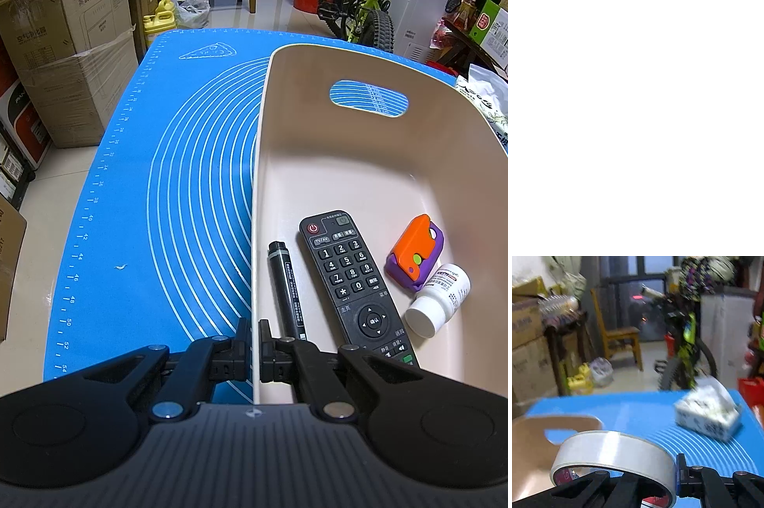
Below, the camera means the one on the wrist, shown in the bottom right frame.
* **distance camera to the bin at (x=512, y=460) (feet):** 1.0
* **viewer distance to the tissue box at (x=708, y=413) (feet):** 1.3
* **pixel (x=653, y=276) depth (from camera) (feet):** 9.1
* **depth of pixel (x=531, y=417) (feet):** 1.1
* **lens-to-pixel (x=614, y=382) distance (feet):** 6.5
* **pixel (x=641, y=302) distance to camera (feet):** 9.8
